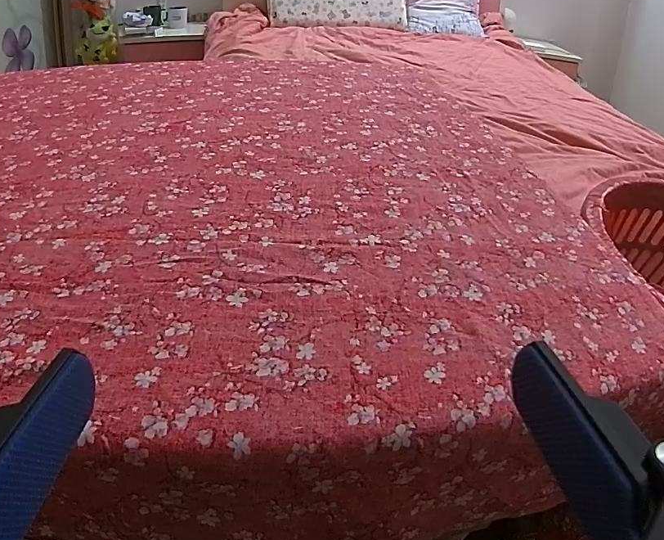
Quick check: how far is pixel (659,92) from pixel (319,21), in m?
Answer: 2.20
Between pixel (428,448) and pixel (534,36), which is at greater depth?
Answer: pixel (534,36)
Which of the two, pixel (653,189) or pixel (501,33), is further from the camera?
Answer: pixel (501,33)
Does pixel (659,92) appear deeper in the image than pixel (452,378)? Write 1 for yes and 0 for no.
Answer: 1
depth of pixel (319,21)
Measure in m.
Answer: 2.13
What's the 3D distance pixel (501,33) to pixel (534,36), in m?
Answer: 0.58
